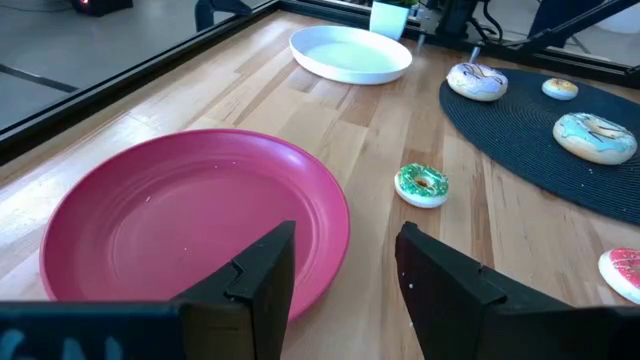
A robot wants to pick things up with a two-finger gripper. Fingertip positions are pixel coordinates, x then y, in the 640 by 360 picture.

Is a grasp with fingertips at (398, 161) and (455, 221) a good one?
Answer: Yes

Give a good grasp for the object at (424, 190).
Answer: [[384, 175], [456, 205]]

